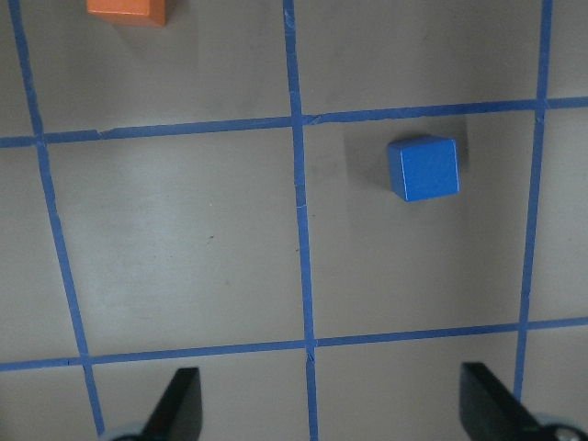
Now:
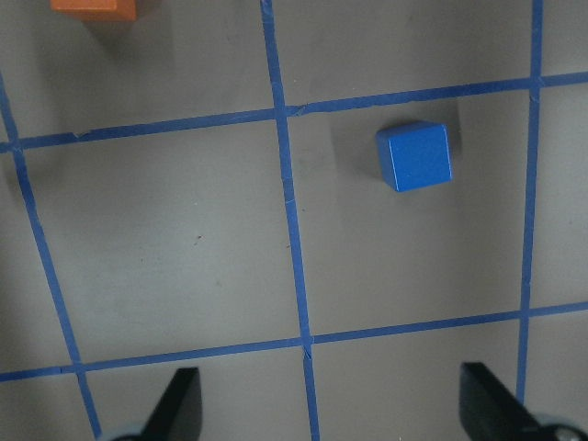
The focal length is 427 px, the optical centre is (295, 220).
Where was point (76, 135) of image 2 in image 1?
[99, 133]
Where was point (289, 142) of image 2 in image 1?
[304, 150]
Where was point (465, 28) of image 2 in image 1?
[476, 50]
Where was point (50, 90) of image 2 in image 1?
[77, 89]
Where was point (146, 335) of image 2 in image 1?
[154, 331]
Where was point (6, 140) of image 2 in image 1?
[31, 134]
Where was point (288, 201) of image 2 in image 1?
[299, 206]
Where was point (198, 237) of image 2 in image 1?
[211, 237]
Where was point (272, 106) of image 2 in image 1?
[289, 114]
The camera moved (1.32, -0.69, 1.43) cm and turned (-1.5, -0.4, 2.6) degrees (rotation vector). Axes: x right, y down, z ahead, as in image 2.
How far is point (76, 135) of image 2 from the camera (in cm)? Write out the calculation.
In image 1: (99, 133)
Lens distortion: small
With the camera's turn undone = (99, 133) rotated by (1.5, 0.4, -2.6) degrees = (98, 131)
Parallax in x = 98 − 76 = 22 px
Pixels from centre = 98 − 295 = -197 px
Depth = (focal length × move right − pixels from centre × move ahead) / parallax = (427 × 1.32 − (-197) × 1.43) / 22 = (563.64 − (-281.71)) / 22 = 845.35 / 22 = 38.4 cm
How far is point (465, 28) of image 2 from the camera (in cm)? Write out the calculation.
In image 1: (476, 50)
Lens distortion: small
With the camera's turn undone = (476, 50) rotated by (1.5, 0.4, -2.6) degrees = (473, 28)
Parallax in x = 473 − 465 = 8 px, too small to triangulate
Depth by eye ≈ 38.0 cm
